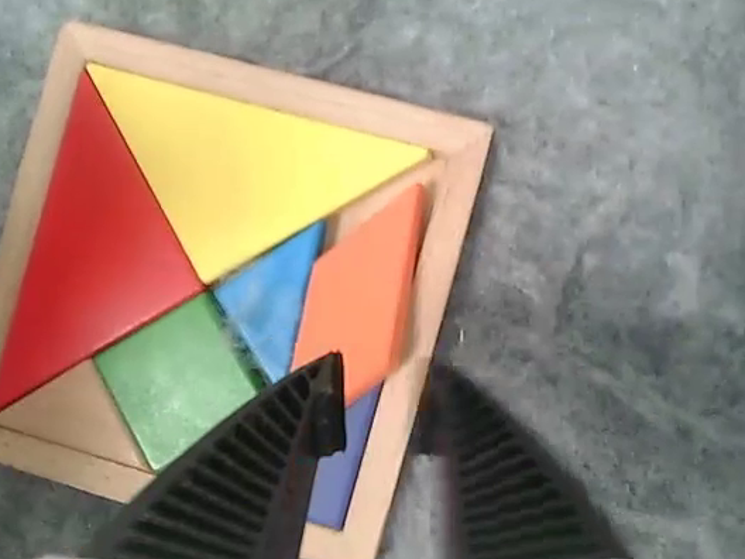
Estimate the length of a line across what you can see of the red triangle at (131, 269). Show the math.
Physical size: about 5.0 cm
Endpoints: (33, 240), (202, 290)
Apparent size = sqrt((202 - 33)^2 + (290 - 240)^2) = 176 px
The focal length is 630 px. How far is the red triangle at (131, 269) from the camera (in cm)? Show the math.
Distance = focal length * physical size / apparent size = 630 * 5.0 / 176 = 17.9 cm
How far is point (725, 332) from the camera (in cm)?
16.4
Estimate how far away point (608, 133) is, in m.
0.17
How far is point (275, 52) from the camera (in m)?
0.18
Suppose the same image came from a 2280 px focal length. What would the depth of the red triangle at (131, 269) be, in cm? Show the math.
Distance = focal length * physical size / apparent size = 2280 * 5.0 / 176 = 64.8 cm
